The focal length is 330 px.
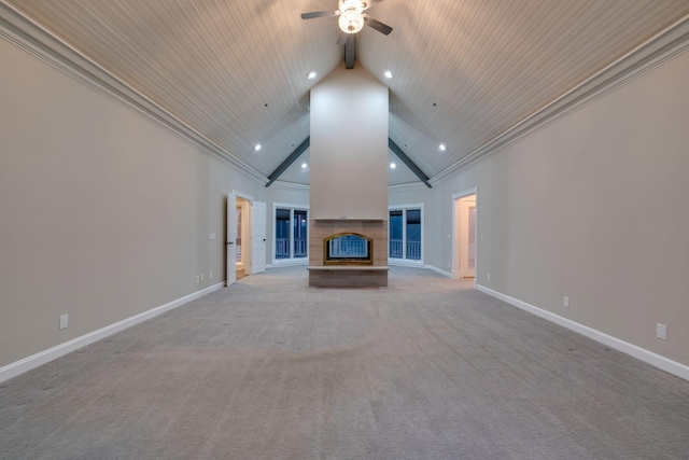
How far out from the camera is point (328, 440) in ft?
5.78

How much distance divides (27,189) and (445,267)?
27.9 feet

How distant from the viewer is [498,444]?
1.72 m

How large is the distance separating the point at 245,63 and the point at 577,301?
5.34m

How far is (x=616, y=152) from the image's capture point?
3.22m

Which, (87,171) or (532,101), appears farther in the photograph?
(532,101)

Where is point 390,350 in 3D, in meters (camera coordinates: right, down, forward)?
(0.44, 1.15, 3.15)

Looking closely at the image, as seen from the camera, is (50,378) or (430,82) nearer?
(50,378)

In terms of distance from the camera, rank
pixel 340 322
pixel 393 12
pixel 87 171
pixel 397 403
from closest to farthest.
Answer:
pixel 397 403, pixel 87 171, pixel 340 322, pixel 393 12

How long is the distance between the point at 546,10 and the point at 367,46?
3710mm

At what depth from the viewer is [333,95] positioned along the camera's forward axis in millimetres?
7059

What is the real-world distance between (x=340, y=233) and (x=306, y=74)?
10.5 feet

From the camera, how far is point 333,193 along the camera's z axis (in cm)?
694

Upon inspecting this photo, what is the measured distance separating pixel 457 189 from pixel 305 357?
6.37m

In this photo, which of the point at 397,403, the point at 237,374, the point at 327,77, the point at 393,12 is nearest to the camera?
the point at 397,403

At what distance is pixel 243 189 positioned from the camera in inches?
326

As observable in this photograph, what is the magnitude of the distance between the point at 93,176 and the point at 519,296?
5694mm

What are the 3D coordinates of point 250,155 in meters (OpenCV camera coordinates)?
(-2.24, -1.76, 7.85)

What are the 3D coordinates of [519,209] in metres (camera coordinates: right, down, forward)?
(2.70, -0.32, 5.11)

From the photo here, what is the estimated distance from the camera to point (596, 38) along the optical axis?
9.92 ft

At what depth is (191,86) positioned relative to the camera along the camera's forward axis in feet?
14.4

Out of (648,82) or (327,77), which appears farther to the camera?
(327,77)

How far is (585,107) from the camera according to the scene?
364 centimetres
